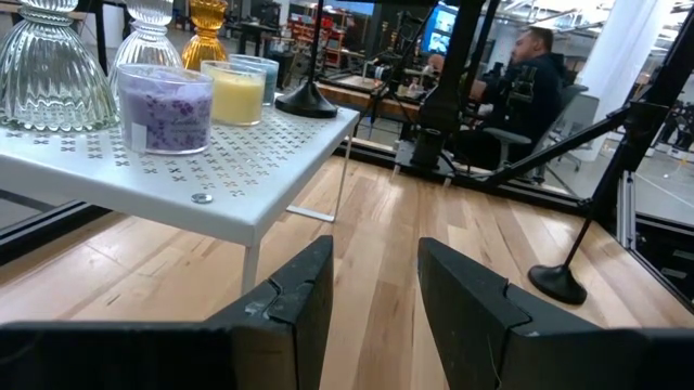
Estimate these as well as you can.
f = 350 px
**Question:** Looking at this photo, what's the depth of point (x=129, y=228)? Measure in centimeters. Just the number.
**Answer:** 38.4

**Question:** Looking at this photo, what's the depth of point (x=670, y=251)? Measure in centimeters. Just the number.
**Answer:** 72.9

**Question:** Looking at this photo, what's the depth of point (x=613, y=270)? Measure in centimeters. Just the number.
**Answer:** 56.0

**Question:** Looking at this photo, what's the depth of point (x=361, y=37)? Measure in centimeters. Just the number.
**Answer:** 311.4

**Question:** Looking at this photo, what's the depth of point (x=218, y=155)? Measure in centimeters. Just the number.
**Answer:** 23.1

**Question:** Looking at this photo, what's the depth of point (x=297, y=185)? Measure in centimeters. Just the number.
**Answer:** 22.2

